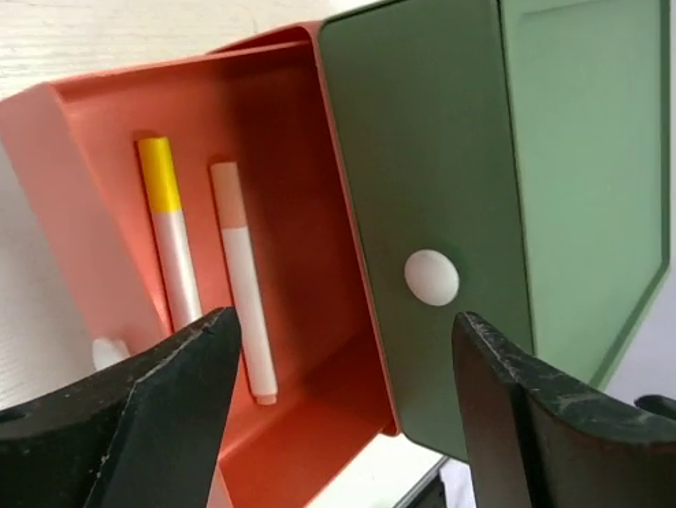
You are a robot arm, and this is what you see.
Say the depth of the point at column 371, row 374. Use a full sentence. From where the picture was taken, the point at column 371, row 374 is about 29.8 centimeters away.
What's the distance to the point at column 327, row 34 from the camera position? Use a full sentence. The estimated depth of the point at column 327, row 34 from the camera is 19.1 centimeters.
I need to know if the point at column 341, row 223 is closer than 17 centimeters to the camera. No
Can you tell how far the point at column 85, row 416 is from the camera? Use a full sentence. Relative to the camera, the point at column 85, row 416 sits at a depth of 7.6 centimeters.
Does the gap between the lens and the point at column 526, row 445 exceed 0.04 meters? Yes
